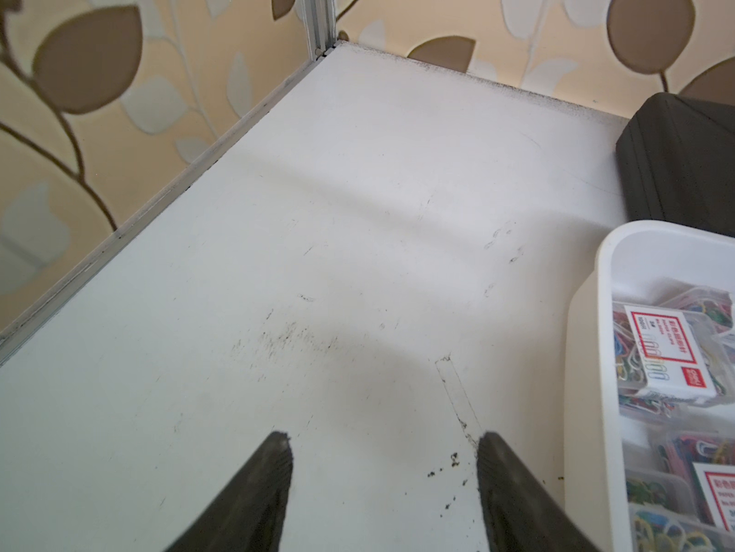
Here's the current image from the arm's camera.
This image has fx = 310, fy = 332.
**Question:** Identify whether the end effector should move up or down in the wrist image to point at the black case at (725, 169).
(A) up (B) down
**Answer:** A

**Question:** Along the approach direction, how far must the gripper still advance to reach the black case at (725, 169)?
(A) 197 millimetres (B) 422 millimetres (C) 92 millimetres
**Answer:** A

**Question:** Gripper needs to go left or right to reach the black case at (725, 169)?
(A) right (B) left
**Answer:** A

